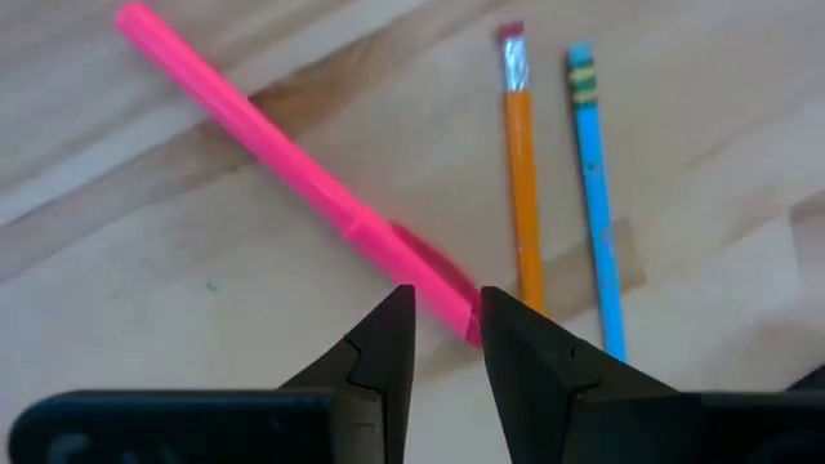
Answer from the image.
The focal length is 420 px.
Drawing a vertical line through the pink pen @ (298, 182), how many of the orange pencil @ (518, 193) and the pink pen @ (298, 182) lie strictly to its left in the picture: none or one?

None

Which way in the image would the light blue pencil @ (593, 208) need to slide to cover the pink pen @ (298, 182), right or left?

Left

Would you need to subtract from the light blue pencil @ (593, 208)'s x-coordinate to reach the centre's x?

Yes

